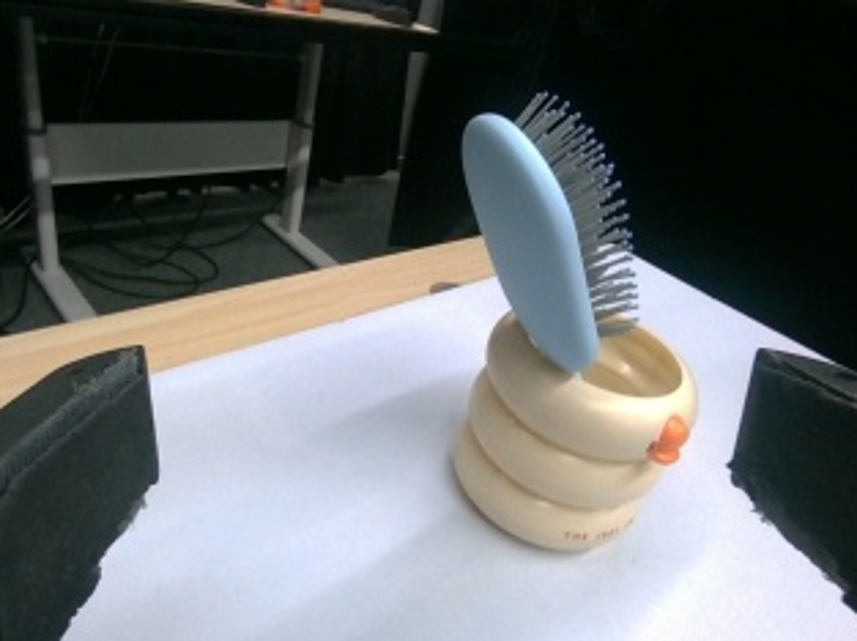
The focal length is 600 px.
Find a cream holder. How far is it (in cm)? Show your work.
Pixel: (570, 442)
Edges: (473, 395), (669, 464)
Size in the image = sqrt((669 - 473)^2 + (464 - 395)^2) = 208 px
Physical size: about 9.4 cm
Distance from the camera = focal length * physical size / size in the image = 600 * 9.4 / 208 = 27.1 cm
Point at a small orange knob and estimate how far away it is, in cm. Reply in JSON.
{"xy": [663, 453], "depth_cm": 25.6}
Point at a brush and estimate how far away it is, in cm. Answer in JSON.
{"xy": [538, 171], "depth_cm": 19.4}
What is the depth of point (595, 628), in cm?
27.2
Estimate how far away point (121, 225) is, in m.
1.810
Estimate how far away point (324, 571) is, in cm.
26.7
